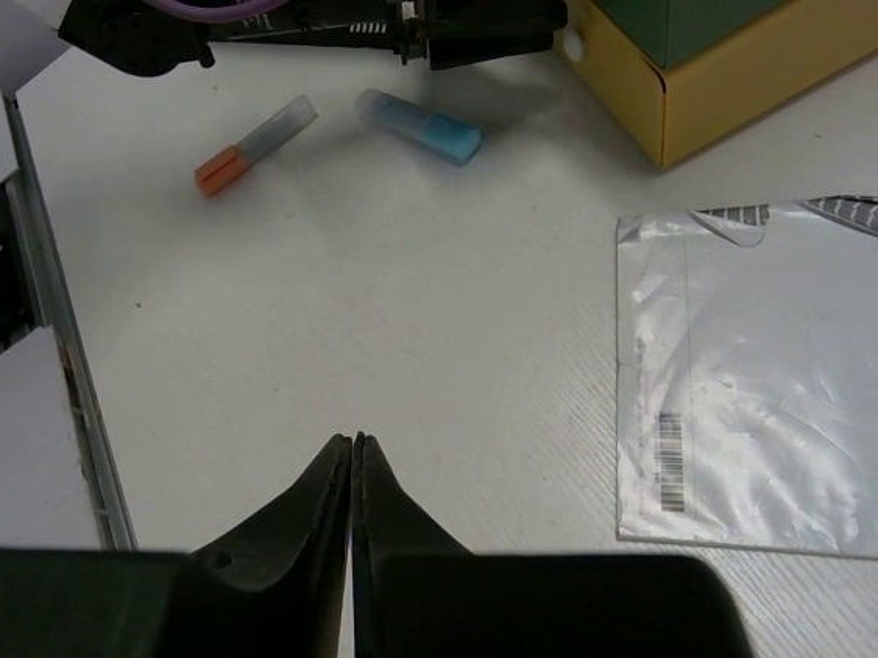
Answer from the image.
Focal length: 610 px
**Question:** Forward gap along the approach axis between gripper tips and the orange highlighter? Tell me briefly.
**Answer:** Estimated 400 mm.

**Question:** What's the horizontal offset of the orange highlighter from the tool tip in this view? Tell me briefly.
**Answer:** Close to 72 mm left.

